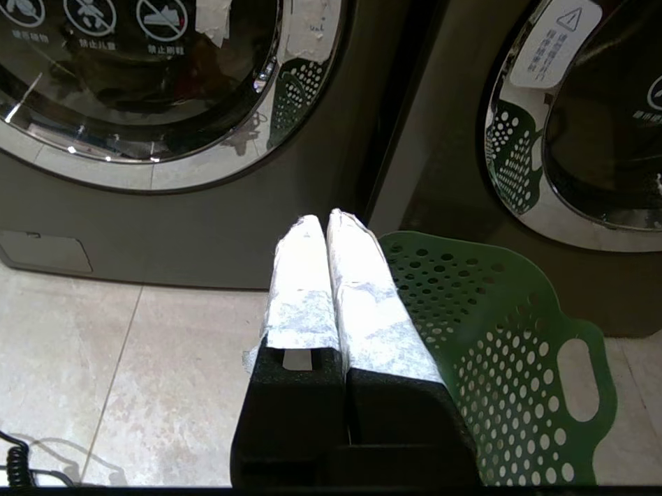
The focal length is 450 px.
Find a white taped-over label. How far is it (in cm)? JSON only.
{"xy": [309, 34], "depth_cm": 48.0}
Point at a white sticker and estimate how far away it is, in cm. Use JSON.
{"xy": [566, 24], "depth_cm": 42.9}
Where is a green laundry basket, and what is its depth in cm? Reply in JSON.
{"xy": [491, 322], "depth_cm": 73.2}
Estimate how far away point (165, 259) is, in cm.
82.9
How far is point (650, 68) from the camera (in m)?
0.467
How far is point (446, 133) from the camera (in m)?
0.570
